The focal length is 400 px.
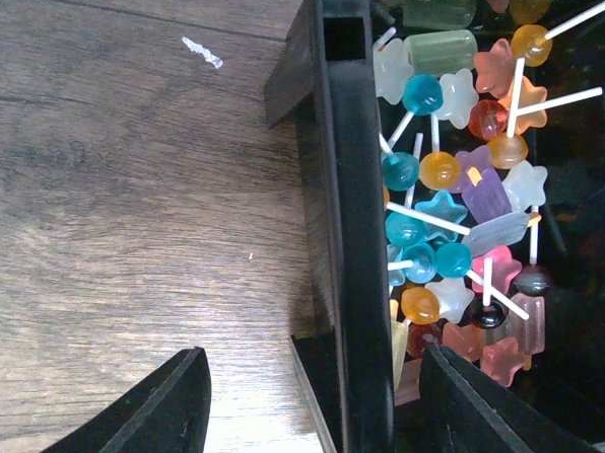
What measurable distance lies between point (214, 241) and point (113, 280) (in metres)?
0.04

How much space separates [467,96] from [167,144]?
0.11 meters

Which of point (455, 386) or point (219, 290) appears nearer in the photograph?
point (455, 386)

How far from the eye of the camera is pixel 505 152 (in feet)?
0.48

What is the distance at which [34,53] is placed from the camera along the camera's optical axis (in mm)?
125

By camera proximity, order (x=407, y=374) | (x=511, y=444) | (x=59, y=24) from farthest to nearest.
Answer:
1. (x=407, y=374)
2. (x=59, y=24)
3. (x=511, y=444)

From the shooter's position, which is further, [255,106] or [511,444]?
[255,106]

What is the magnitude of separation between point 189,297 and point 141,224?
1.21 inches

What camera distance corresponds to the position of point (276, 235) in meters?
0.15

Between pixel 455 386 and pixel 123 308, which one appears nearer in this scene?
pixel 455 386

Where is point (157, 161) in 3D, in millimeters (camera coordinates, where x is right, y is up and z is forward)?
(-49, 22, 137)

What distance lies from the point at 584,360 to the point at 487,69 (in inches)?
4.64

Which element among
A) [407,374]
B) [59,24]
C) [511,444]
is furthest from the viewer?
[407,374]

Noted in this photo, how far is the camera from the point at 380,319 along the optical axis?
66mm

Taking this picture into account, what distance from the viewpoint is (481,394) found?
0.216ft

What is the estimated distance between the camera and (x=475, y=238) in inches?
5.92

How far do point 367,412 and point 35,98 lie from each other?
134 millimetres

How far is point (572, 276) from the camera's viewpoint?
14.9cm

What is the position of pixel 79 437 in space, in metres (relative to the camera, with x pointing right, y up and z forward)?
(-0.032, -0.030, 0.057)

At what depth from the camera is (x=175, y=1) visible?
0.13 m

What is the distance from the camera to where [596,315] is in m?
0.14

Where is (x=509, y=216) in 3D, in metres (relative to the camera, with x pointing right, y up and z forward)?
(0.080, 0.004, 0.151)

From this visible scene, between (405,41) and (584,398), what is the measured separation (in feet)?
0.50
